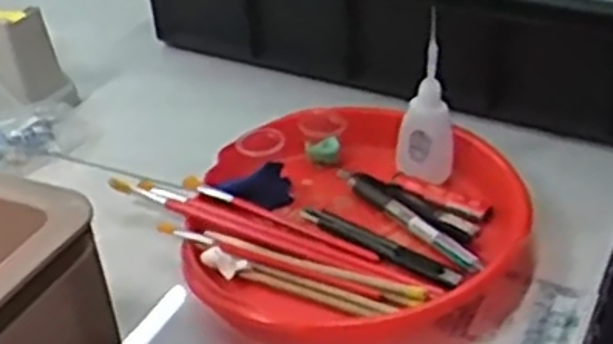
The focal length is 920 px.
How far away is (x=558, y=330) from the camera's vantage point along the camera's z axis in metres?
0.578

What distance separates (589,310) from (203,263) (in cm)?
25.8

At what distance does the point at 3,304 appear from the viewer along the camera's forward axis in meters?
0.449

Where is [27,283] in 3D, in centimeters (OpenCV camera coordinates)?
(-13.9, 5.5, 46.0)

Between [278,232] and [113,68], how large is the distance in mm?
380

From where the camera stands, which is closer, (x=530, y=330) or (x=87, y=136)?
(x=530, y=330)

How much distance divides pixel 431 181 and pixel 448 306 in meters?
0.136

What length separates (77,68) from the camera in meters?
0.986

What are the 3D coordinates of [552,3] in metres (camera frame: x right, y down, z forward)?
(0.184, -0.126, 0.688)

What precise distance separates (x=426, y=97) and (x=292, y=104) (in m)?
0.221

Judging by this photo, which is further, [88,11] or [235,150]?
[88,11]

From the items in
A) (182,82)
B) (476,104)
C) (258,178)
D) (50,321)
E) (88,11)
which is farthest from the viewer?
(88,11)

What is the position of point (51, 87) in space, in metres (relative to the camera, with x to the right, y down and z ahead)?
(-0.223, -0.074, 0.809)

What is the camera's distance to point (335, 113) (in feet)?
2.449

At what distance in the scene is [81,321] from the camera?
1.742ft

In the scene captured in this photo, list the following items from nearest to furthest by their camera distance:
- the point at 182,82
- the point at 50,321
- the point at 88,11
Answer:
the point at 50,321, the point at 182,82, the point at 88,11

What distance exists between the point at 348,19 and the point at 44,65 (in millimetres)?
268

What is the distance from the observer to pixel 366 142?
749 millimetres

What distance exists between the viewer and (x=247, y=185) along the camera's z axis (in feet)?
2.230

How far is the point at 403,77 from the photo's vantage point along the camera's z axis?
0.773 meters

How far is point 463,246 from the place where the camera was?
2.065ft

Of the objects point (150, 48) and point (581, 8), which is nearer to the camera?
point (581, 8)

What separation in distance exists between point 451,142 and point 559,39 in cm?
11.9
